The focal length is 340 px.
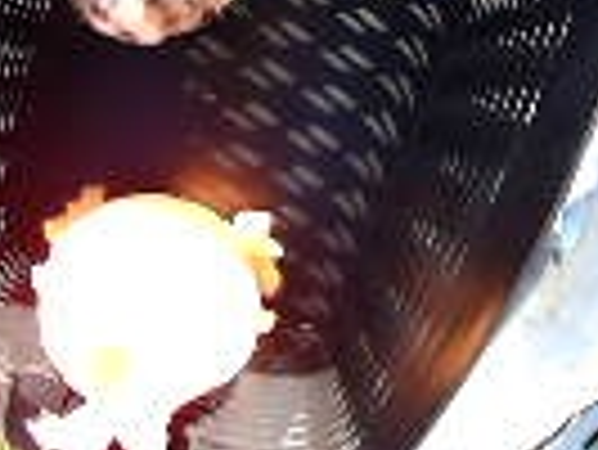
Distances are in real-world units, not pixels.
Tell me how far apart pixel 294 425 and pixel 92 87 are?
0.829ft

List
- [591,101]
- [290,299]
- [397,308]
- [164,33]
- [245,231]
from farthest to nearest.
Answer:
[290,299] → [245,231] → [397,308] → [164,33] → [591,101]

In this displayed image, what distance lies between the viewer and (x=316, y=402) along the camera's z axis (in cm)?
22.9

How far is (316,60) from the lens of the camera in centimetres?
20.0

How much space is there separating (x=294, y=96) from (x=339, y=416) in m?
0.207

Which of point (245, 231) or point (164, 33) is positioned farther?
point (245, 231)

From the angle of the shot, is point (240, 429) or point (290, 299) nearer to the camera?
point (240, 429)

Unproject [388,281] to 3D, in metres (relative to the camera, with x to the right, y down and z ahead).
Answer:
(0.052, 0.034, 0.197)

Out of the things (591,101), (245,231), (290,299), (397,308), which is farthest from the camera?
(290,299)

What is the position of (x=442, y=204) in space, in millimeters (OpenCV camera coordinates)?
(73, -9, 163)

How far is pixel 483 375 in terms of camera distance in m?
0.324

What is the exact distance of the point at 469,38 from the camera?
0.168 metres

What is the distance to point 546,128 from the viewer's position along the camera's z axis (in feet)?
0.351

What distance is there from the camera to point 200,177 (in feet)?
0.732

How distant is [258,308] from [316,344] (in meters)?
0.092

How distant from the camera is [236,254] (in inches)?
7.23

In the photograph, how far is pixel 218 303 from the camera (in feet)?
0.536

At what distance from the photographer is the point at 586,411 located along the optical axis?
399 mm

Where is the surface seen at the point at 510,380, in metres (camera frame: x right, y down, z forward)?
(0.232, 0.194, 0.334)

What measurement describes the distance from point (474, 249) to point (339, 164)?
115 mm

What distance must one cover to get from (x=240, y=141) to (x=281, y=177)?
0.115 feet

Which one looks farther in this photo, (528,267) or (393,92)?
(393,92)

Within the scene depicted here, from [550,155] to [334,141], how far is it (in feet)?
0.460
